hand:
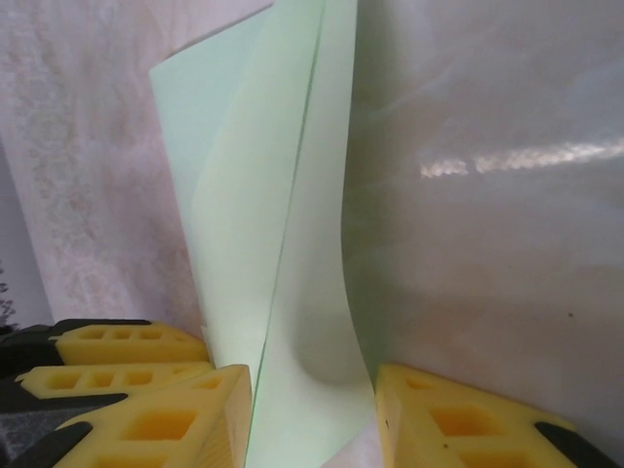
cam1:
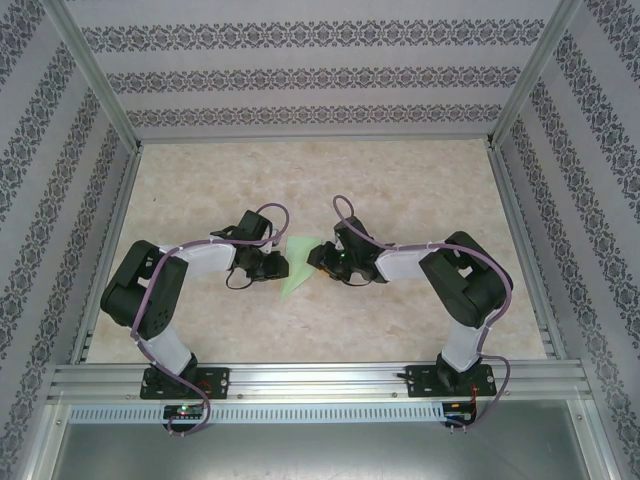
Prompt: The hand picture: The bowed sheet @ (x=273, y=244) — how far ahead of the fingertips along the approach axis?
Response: 3.2cm forward.

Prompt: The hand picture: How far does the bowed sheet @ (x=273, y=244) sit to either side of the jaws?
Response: About 1.2cm left, I think.

